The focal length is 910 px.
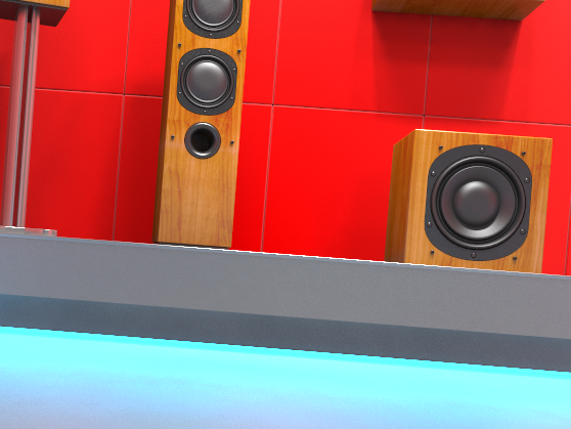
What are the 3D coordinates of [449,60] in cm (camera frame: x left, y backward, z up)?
(-54, -309, 50)

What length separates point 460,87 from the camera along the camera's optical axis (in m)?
3.09

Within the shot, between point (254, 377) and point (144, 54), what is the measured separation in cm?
157

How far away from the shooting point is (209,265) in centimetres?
223

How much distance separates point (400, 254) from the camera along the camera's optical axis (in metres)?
2.50

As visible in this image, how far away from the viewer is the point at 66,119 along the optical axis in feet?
9.91

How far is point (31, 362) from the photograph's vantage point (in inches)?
67.7

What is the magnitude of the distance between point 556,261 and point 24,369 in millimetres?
1992

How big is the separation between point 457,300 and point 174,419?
115cm

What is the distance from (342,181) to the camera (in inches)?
120

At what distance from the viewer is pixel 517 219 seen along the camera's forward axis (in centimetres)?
245

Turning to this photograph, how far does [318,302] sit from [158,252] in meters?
0.42

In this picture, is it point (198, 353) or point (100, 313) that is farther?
point (100, 313)

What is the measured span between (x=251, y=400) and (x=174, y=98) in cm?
119

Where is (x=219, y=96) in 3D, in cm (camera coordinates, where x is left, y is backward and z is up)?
(18, -250, 32)

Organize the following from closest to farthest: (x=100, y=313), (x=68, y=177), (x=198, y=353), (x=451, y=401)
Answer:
(x=451, y=401)
(x=198, y=353)
(x=100, y=313)
(x=68, y=177)

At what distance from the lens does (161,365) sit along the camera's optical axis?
186 cm

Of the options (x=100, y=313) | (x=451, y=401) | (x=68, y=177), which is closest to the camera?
(x=451, y=401)

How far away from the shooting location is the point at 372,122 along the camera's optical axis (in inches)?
121

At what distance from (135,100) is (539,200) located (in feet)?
4.42

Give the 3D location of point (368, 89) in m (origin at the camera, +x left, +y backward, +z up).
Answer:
(-0.27, -3.07, 0.41)

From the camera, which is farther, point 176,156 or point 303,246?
point 303,246

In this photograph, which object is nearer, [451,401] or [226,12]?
[451,401]
